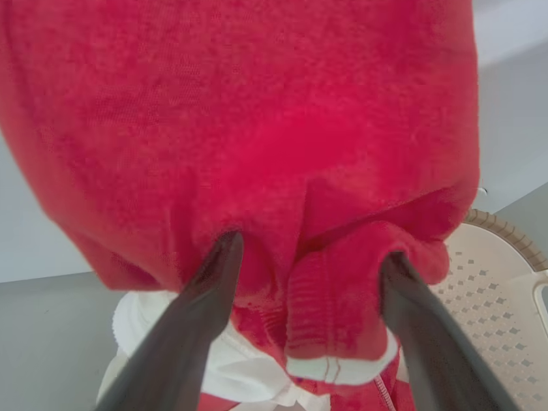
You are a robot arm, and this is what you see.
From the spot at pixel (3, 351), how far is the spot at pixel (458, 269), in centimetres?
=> Roughly 45.0 centimetres.
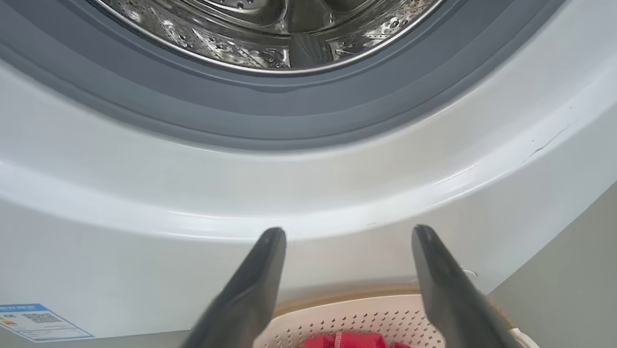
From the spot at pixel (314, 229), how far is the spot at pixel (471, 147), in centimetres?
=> Roughly 15.4 centimetres.
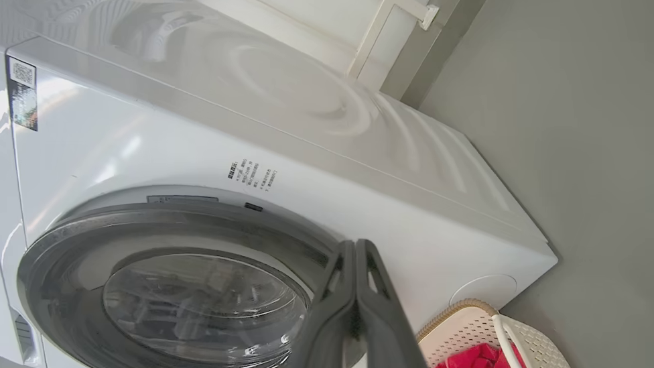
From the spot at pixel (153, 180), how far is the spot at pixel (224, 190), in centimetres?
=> Roughly 7.7 centimetres.
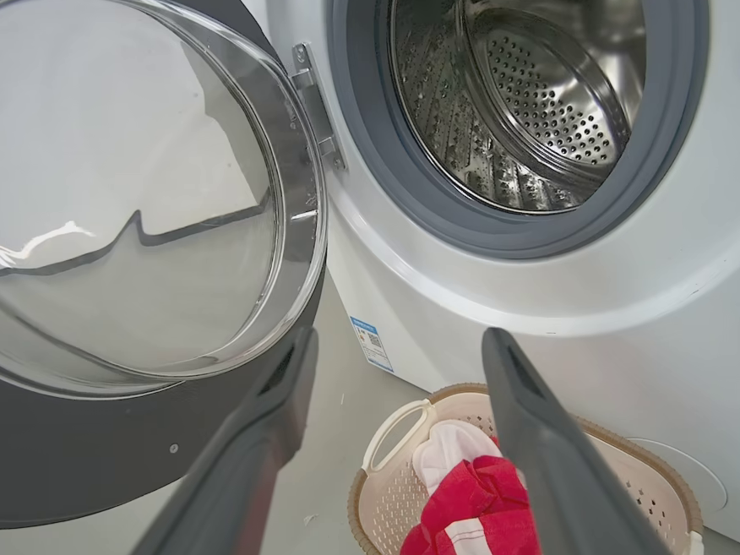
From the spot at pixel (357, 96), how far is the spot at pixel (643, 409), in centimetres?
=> Roughly 45.2 centimetres.
